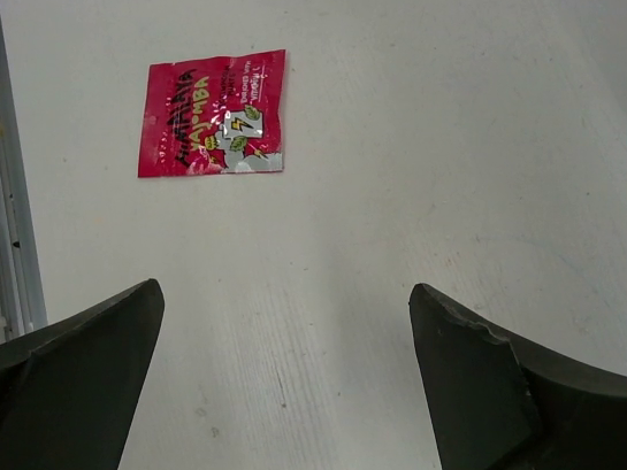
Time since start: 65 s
What's the range from the camera to the spot at pixel 339,159? Use cm.
=> ~29.7 centimetres.
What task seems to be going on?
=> The gripper seems to be getting ready to pick up a small red packet from a white surface.
depth from camera for the spot at pixel 18,113
Use cm.
=> ~35.6 centimetres.
please estimate depth for the spot at pixel 376,35
Use cm.
=> ~30.9 centimetres.
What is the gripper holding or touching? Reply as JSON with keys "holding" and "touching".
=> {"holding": null, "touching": null}
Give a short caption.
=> Red packet on a white surface, seen between gripper fingers
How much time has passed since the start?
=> 65 seconds have passed since the start.
